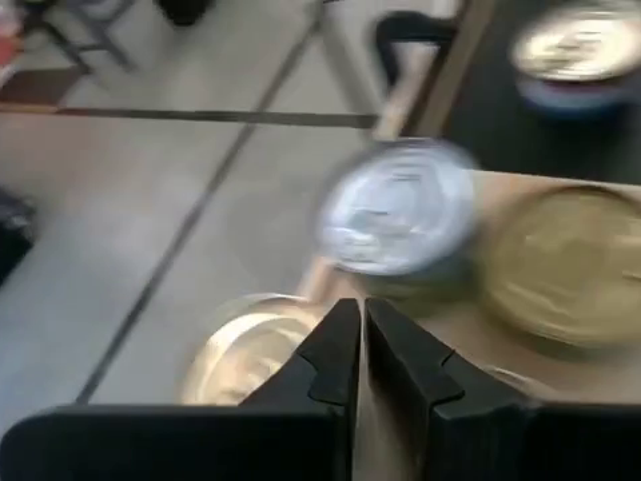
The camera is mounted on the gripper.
Query: Split the photo with one vertical cut so the silver lid seen at (397, 206) and the gold lid seen at (590, 261) land in different parts: is the silver lid seen at (397, 206) in the right or left part?
[1] left
[2] right
Result: 1
Query: Measuring sideways from the gold lid seen at (590, 261), which edge of the frame, left or right, could a ruler reach only in the longest distance?
[1] right
[2] left
Result: 2
